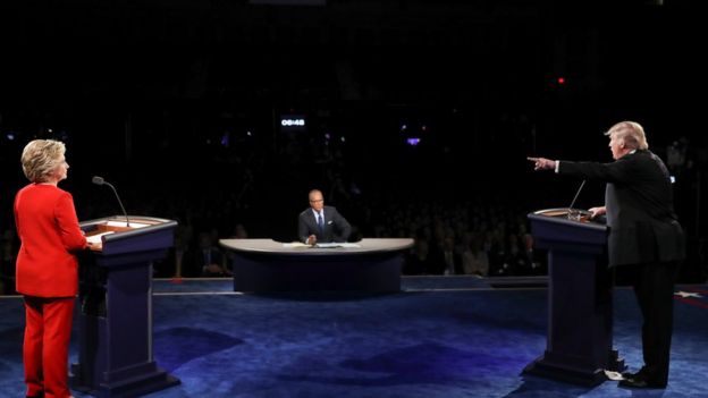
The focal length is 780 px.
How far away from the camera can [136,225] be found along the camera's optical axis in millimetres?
4059

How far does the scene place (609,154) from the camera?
1541 centimetres

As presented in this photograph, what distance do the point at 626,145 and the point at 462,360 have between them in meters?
1.55

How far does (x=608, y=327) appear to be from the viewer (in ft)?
13.7

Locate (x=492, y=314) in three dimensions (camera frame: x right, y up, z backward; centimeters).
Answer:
(103, -86, -579)

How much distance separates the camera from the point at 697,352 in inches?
185

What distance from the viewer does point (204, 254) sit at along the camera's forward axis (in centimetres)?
828

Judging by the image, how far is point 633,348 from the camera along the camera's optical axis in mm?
4816

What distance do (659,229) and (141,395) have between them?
268 cm

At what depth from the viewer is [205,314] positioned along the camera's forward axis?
573 cm

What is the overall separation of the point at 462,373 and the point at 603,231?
3.56ft

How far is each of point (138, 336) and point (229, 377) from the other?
56 cm

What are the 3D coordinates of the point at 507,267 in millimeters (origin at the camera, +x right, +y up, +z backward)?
(1593, -705, -8062)

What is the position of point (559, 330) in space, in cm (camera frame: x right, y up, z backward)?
(109, -70, -412)

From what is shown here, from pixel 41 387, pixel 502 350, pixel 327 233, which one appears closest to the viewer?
pixel 41 387

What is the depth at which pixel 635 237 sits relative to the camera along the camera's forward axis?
3836 millimetres

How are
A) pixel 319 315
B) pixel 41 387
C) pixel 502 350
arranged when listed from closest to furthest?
pixel 41 387
pixel 502 350
pixel 319 315

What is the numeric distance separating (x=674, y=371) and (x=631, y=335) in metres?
0.89

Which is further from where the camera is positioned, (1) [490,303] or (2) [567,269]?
(1) [490,303]

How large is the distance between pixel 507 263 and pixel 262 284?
2.85m

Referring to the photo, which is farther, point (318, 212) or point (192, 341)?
point (318, 212)

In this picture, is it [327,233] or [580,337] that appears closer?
[580,337]

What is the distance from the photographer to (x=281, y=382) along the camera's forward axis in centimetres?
406
